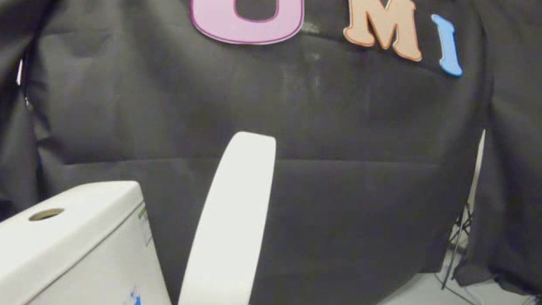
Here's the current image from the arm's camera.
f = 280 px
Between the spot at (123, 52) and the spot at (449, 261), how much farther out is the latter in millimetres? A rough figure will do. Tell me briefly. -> Looks like 701 mm.
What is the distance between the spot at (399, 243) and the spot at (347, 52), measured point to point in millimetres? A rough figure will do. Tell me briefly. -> Just about 726 mm.
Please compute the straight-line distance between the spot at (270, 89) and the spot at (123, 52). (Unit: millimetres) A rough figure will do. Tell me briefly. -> Approximately 353 mm.
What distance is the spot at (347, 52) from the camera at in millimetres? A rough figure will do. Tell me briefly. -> 712 mm from the camera.
